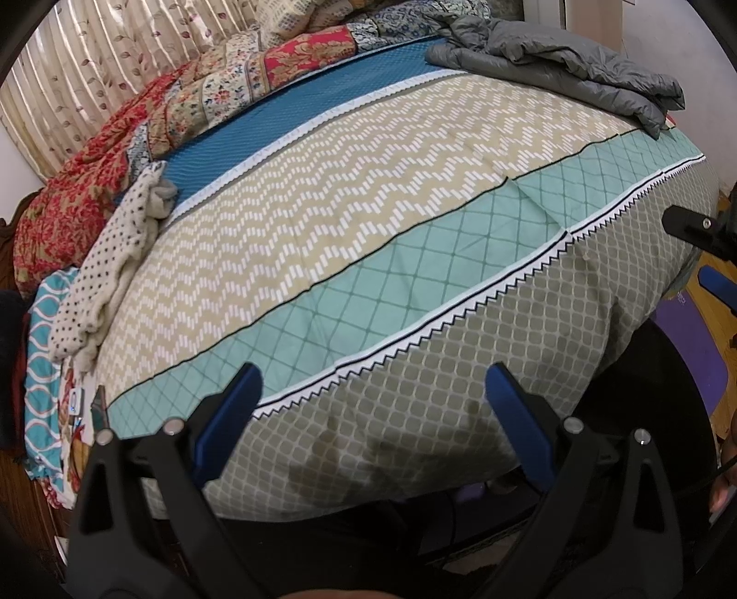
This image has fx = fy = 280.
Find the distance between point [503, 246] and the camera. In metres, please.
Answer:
0.219 m
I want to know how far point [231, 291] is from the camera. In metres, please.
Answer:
0.289 m
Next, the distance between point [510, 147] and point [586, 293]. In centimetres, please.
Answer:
19.2 cm
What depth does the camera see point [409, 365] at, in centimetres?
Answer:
20.0 cm
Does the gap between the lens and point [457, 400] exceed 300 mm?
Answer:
no
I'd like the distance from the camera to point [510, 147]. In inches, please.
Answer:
10.6 in
